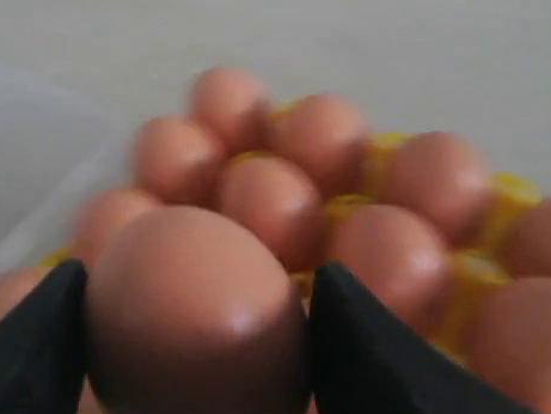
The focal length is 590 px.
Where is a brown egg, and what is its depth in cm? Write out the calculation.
Pixel: (196, 321)
Edge pixels: (87, 332), (305, 332)
Span in the image = 305 - 87 = 218 px
Physical span ≈ 3.8 cm
Depth = focal length * physical span / span in the image = 590 * 3.8 / 218 = 10.3 cm
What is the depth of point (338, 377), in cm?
9.9
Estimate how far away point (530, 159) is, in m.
0.32
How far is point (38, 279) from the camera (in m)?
0.22
